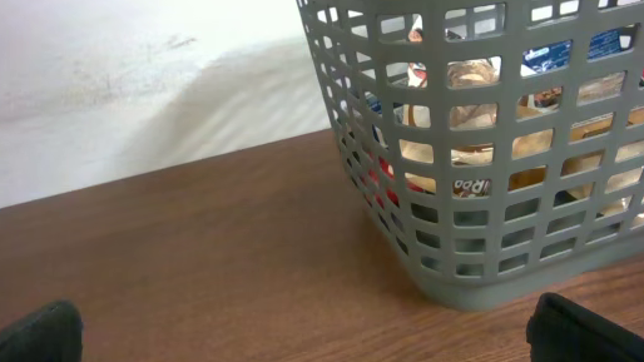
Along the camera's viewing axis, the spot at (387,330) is 30 cm out.
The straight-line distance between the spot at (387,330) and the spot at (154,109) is 44 cm.
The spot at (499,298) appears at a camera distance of 30 cm.
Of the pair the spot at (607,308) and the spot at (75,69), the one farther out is the spot at (75,69).
